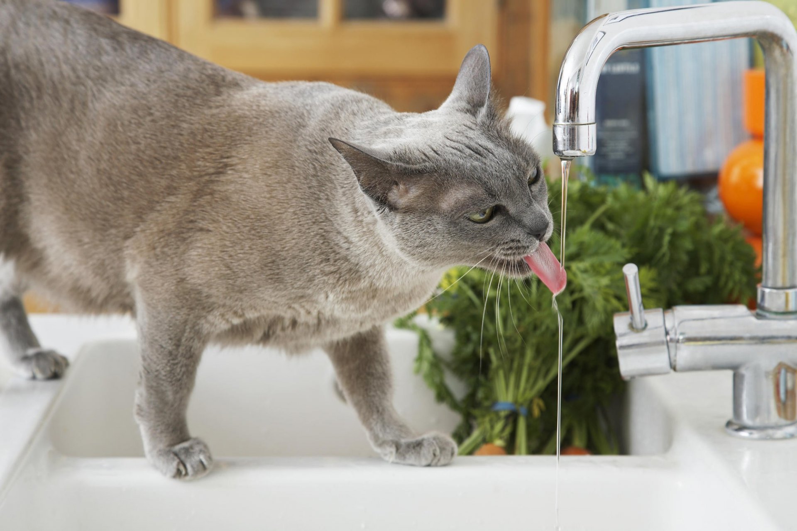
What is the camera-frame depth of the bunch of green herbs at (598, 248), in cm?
133.6
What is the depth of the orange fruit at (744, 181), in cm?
145.9
